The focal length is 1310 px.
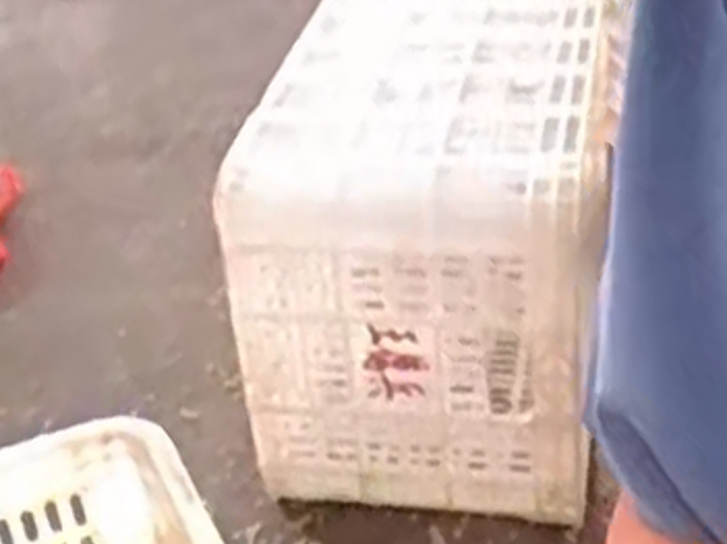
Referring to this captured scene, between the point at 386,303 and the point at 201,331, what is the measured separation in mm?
512

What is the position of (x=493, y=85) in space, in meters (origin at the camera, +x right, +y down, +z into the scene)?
(0.118, -0.168, 1.176)

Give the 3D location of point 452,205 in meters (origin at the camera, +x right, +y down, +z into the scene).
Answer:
(0.070, -0.052, 1.032)

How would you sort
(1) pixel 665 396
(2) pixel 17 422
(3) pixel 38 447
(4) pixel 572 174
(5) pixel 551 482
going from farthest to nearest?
(2) pixel 17 422, (5) pixel 551 482, (4) pixel 572 174, (3) pixel 38 447, (1) pixel 665 396

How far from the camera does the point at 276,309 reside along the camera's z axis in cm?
112.7

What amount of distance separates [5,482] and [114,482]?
0.072 meters

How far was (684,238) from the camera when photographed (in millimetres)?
348

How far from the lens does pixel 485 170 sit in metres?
1.060

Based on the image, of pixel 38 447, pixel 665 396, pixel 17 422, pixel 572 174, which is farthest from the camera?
pixel 17 422

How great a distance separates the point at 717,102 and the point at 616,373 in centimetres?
7.8

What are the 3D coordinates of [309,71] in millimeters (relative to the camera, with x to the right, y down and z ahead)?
(-51, -190, 1235)

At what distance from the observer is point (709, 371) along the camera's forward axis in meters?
0.339

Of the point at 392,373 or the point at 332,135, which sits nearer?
the point at 392,373

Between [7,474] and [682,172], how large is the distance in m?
0.601

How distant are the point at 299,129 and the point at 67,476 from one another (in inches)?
17.40

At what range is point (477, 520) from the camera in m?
1.155

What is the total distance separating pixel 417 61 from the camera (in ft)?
4.337

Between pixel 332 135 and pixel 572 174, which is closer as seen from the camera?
pixel 572 174

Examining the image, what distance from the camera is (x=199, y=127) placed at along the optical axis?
2049 mm

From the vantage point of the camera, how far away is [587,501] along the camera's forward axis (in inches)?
44.19

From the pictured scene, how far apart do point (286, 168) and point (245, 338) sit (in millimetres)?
157

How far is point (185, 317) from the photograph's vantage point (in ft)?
5.082

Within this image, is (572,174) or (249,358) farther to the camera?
(249,358)
